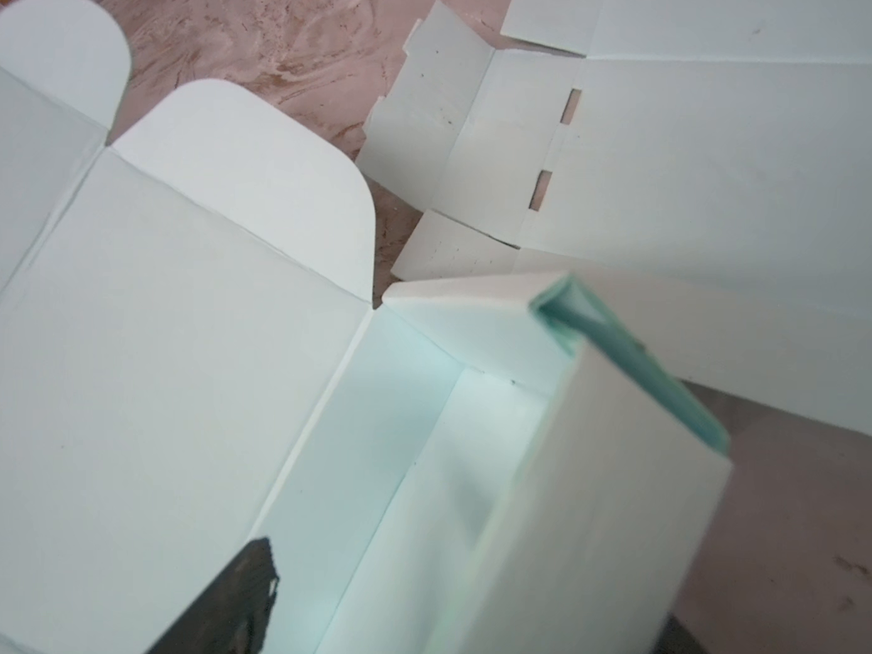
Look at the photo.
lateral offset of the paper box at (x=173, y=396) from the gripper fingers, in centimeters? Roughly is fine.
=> Estimate: 8cm to the left.
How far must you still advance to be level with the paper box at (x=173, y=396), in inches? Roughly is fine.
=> I'd say 2in.
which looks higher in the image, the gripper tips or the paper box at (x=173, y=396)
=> The paper box at (x=173, y=396) is higher in the image.
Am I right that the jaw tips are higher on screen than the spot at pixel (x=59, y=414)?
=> No.
